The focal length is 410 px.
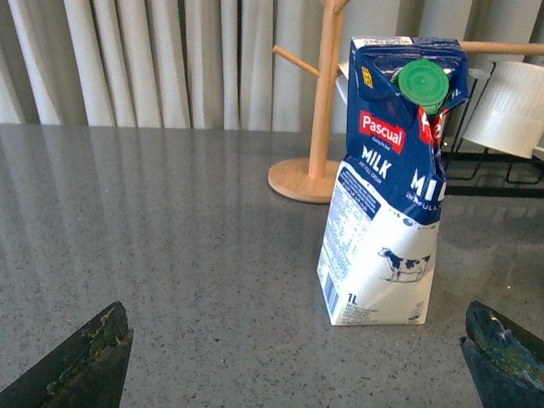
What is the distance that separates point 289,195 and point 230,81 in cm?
30.4

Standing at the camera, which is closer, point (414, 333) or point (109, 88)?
point (414, 333)

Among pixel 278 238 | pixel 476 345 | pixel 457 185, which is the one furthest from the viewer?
pixel 457 185

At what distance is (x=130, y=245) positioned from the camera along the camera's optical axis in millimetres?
400

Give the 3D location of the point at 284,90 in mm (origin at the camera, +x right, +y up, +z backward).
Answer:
(22, 199, -718)

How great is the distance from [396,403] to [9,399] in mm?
244

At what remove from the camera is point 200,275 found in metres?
0.362

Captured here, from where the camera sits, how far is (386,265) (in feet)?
0.886

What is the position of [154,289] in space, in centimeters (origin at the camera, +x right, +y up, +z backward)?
(-10.2, -7.4, -34.2)

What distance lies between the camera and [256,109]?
2.404 feet

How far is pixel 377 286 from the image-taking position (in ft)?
0.929

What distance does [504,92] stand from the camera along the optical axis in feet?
1.598

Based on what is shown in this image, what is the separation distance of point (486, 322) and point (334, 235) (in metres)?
0.236

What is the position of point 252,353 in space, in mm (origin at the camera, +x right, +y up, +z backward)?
(-14, -107, -282)

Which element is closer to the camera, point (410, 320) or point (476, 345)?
point (476, 345)

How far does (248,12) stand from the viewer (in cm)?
65.1

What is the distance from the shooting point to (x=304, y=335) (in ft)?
0.989

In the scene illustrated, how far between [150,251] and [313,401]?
219 mm

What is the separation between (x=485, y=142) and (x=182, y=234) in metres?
0.380

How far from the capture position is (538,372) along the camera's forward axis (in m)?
0.076

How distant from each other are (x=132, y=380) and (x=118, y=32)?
60.4 centimetres

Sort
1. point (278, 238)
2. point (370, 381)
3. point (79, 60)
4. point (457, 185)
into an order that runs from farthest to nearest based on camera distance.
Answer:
point (79, 60) > point (457, 185) > point (278, 238) > point (370, 381)

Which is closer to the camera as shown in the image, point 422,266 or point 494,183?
point 422,266
